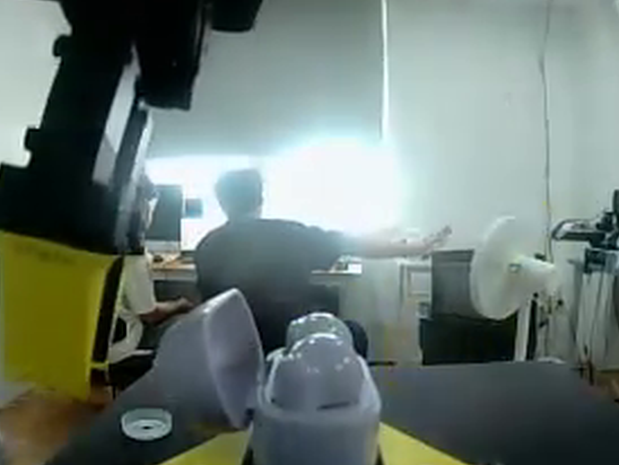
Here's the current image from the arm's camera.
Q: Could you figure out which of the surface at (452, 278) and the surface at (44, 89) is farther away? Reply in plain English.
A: Of the surface at (452, 278) and the surface at (44, 89), the camera is farther from the surface at (44, 89).
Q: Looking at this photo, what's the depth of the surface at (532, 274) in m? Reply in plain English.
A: The distance between the lens and the surface at (532, 274) is 1.32 metres.
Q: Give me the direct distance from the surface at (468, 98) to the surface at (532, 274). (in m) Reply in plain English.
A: The distance separating the surface at (468, 98) and the surface at (532, 274) is roughly 1.80 metres.
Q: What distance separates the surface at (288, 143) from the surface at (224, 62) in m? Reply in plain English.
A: The direct distance between the surface at (288, 143) and the surface at (224, 62) works out to 0.70 metres.
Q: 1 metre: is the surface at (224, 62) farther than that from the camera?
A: Yes.
